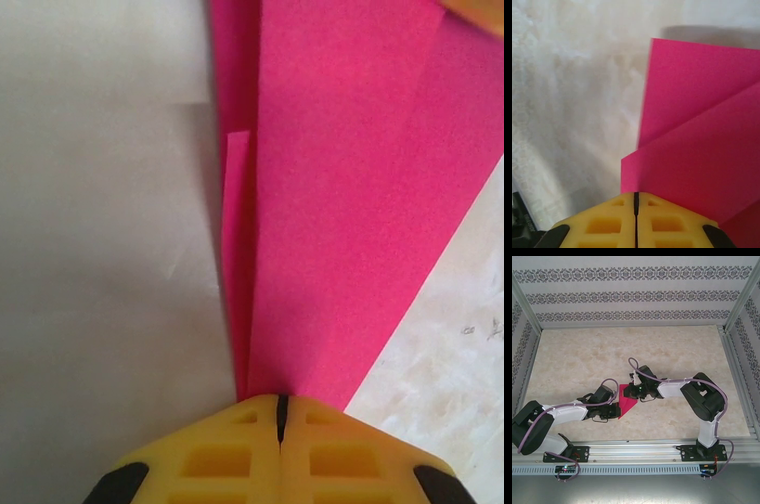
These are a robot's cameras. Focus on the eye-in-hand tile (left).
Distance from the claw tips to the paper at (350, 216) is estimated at 0.047 m.
